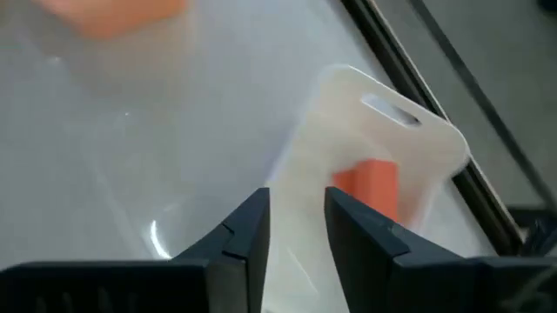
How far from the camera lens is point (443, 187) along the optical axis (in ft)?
1.028

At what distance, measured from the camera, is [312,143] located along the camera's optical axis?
286mm

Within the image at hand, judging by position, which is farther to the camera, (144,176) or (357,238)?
(144,176)

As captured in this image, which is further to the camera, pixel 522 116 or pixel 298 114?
pixel 522 116

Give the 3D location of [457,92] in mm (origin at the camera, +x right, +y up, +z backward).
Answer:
(876, 298, -1360)

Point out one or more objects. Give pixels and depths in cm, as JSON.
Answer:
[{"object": "white bin", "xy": [383, 130], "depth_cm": 26.6}, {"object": "red block", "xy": [376, 187], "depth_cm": 23.5}]

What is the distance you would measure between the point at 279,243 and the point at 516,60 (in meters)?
1.835

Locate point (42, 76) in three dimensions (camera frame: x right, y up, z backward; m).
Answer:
(-0.210, 0.070, -0.251)

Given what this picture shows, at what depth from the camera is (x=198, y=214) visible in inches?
10.09

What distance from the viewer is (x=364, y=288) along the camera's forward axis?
0.075 meters

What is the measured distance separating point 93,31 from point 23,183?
0.473ft

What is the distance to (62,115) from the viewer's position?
0.816 feet

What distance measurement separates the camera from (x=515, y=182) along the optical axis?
52.92 inches

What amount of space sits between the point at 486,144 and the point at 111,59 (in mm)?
1582

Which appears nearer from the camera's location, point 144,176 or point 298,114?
point 144,176

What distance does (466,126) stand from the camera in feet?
4.387

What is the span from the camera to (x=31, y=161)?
0.237m

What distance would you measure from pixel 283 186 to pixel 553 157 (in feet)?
5.917
